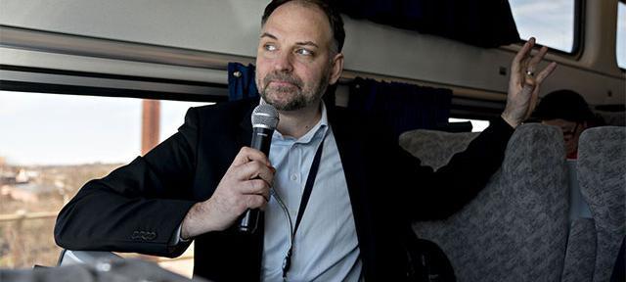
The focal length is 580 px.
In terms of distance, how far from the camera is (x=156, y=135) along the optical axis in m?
2.34

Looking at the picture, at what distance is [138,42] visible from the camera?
6.98ft

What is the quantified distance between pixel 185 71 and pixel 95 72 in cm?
36

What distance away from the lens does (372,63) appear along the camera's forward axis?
3055 millimetres

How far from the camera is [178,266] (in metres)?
2.33

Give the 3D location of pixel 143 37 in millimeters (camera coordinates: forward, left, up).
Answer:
(2139, 630, 383)

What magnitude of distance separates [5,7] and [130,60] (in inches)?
16.9

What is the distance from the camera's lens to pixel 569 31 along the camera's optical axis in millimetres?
5039

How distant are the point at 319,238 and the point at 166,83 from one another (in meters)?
0.97

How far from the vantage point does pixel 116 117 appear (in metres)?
2.21

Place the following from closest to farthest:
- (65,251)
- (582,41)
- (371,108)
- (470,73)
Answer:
(65,251) < (371,108) < (470,73) < (582,41)

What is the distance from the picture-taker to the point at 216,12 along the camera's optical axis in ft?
7.72

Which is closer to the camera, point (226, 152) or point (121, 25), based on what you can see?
point (226, 152)

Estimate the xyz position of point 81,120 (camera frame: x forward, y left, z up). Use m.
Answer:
(2.13, 0.85, 0.07)

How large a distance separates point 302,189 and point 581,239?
0.93 m

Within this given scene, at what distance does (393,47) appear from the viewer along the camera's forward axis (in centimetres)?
317

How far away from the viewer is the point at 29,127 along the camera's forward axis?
6.59 ft

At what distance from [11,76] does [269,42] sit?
0.88 metres

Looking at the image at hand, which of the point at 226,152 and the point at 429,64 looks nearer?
the point at 226,152

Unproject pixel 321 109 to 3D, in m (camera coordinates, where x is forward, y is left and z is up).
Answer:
(1.92, -0.03, 0.11)

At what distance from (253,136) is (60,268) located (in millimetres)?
813

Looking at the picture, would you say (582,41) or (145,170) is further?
(582,41)

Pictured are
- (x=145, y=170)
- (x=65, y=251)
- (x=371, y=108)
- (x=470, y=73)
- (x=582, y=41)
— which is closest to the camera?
(x=65, y=251)
